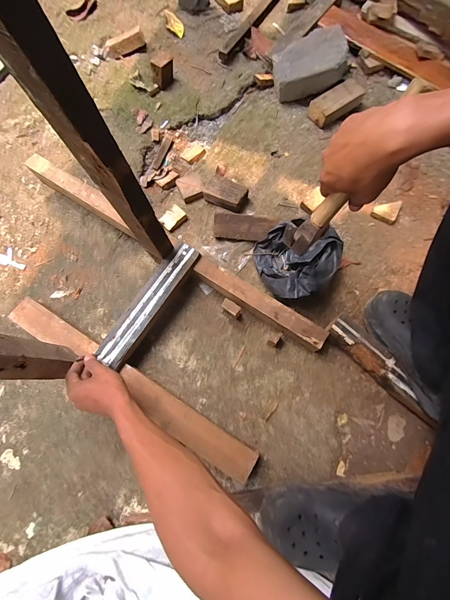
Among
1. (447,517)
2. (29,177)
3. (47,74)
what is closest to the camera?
(47,74)

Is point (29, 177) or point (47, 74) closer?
point (47, 74)

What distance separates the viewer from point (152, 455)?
354 millimetres

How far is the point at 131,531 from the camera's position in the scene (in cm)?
50.3

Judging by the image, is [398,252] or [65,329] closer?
[65,329]

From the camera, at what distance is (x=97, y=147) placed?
0.315 m

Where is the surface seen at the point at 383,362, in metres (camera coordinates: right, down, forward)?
(0.312, 0.124, 0.566)

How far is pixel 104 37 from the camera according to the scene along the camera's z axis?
89.4 cm

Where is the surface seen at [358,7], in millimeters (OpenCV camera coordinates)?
(417, -918, 898)

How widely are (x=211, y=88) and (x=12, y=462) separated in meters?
1.039

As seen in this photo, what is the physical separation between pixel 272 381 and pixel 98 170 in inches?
18.96

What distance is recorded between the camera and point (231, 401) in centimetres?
57.7

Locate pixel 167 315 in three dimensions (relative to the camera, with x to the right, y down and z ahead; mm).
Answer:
(-127, 33, 632)

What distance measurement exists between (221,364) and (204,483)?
0.960ft

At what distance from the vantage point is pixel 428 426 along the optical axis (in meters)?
0.562

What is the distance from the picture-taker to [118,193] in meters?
0.394

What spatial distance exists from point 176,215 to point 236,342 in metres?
0.335

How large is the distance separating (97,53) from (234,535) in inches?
47.84

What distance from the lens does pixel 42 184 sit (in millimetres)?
737

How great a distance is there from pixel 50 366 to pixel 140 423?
196 millimetres

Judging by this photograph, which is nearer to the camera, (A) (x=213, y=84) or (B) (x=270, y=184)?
(B) (x=270, y=184)

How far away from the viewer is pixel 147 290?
583 millimetres

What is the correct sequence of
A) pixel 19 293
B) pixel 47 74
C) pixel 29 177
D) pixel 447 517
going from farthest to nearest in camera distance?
pixel 29 177 → pixel 19 293 → pixel 447 517 → pixel 47 74
